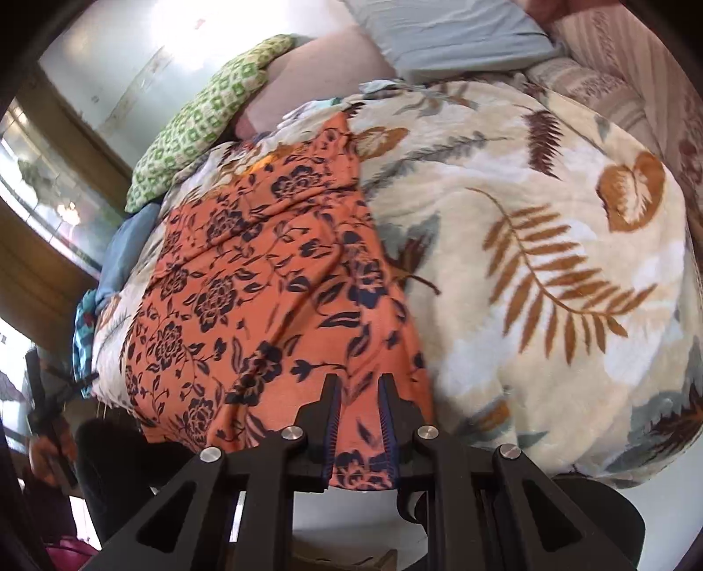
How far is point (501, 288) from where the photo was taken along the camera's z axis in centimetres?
18.5

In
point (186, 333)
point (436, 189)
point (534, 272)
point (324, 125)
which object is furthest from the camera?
point (324, 125)

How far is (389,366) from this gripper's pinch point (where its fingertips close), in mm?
48

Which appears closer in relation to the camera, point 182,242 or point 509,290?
point 509,290

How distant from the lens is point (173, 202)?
64.4 centimetres

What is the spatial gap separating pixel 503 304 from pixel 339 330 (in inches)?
5.11

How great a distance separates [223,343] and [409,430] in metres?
0.243

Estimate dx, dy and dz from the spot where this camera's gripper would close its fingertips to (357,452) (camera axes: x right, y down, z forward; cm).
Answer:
(-0.1, 6.0, 3.6)

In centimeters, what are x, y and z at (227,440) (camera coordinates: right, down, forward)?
(-12.0, 12.2, 21.0)

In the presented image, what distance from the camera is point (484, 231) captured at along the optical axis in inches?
7.98

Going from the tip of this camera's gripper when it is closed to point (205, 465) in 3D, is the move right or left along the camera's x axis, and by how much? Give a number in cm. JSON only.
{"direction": "left", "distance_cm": 4.3}

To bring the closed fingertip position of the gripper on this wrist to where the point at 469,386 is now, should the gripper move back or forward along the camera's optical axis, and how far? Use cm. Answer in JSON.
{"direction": "forward", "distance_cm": 3.0}

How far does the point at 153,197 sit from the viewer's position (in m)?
0.650

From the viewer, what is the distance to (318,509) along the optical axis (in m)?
0.511

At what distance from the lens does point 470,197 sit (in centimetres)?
21.4

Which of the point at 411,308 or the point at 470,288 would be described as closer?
the point at 470,288

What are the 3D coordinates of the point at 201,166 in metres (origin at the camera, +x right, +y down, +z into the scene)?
(-0.485, -0.447, 0.653)

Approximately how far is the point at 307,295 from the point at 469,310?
138 millimetres

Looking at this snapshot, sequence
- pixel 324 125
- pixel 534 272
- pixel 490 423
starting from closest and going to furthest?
pixel 490 423
pixel 534 272
pixel 324 125

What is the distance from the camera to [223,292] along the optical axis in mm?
301

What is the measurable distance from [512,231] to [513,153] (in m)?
0.146

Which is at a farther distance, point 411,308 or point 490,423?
point 411,308

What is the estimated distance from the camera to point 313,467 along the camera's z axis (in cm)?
6.9

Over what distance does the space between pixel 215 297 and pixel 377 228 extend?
21.0cm

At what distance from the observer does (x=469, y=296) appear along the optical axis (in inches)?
7.28

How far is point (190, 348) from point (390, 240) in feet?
0.866

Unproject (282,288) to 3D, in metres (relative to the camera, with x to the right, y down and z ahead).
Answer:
(-0.074, -0.021, 0.262)
